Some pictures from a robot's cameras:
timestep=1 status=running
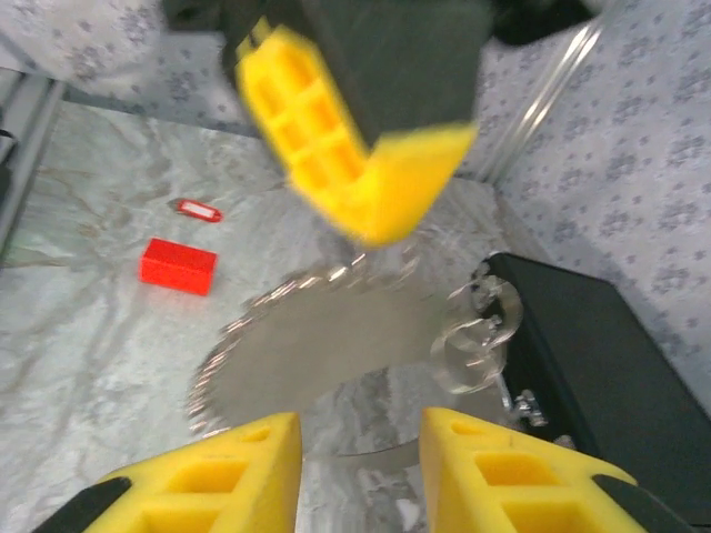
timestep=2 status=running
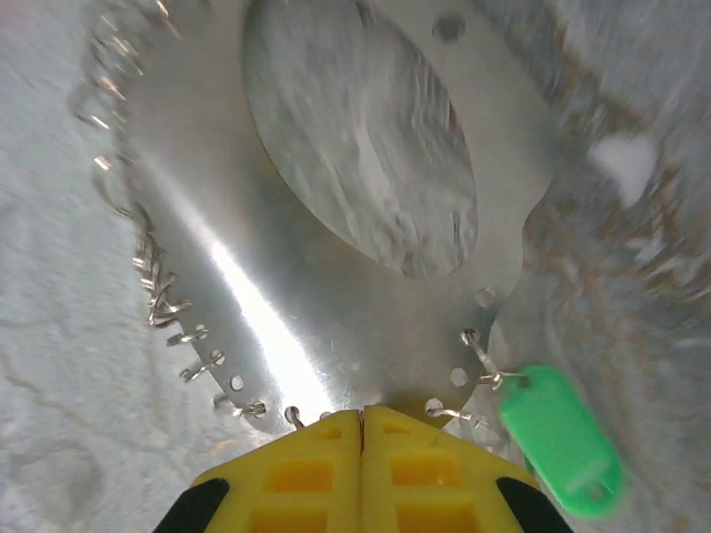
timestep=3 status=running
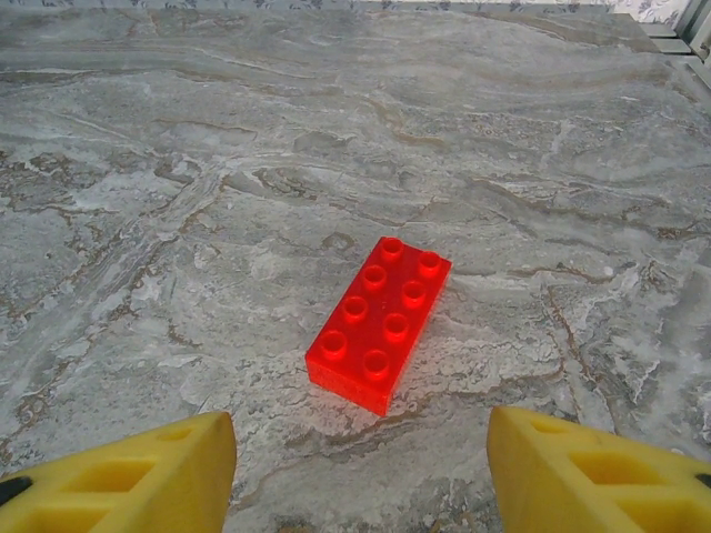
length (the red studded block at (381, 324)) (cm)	6.4
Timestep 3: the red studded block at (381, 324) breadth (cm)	3.1
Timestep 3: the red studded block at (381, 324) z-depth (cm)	15.5
